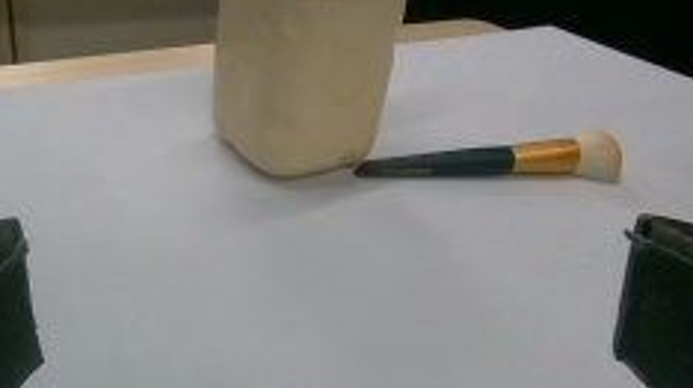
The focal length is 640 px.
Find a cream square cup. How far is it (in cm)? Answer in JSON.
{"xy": [306, 37], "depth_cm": 31.2}
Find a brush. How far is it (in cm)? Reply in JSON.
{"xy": [584, 155], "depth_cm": 39.6}
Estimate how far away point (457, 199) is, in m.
0.365
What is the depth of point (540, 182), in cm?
39.5
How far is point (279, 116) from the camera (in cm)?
33.6
